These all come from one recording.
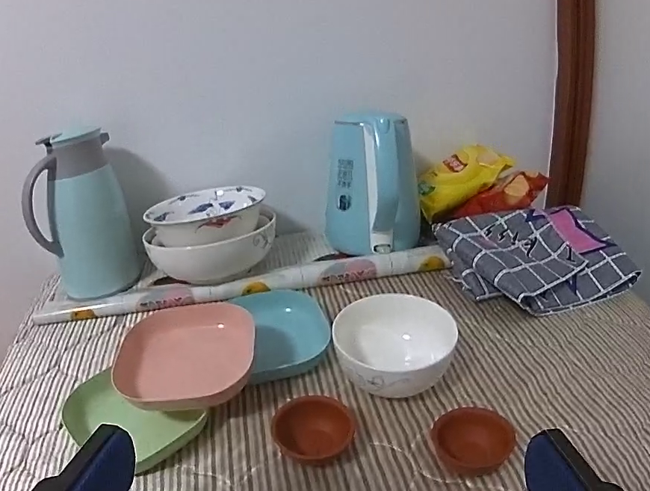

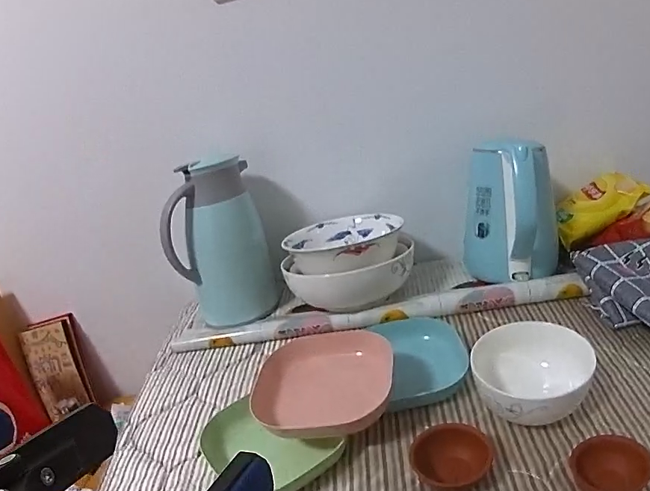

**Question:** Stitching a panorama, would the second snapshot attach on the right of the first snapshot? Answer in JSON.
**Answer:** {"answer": "no"}

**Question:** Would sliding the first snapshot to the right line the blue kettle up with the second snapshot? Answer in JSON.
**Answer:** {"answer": "yes"}

